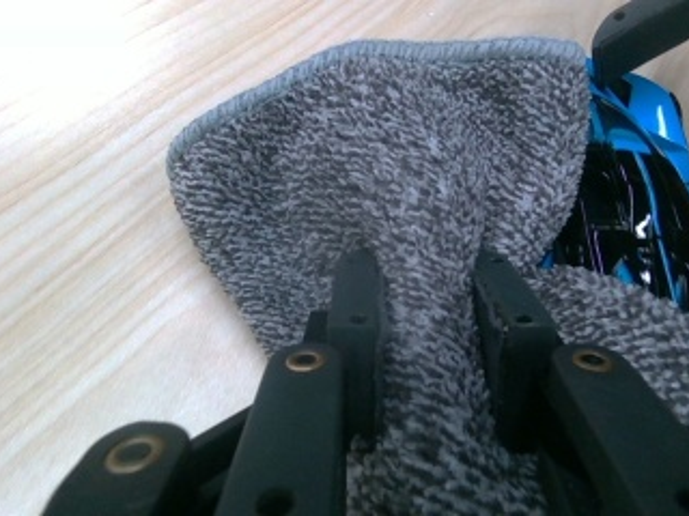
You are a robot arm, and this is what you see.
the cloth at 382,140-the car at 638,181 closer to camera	the cloth
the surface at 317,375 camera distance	7 cm
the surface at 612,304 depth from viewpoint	8 cm
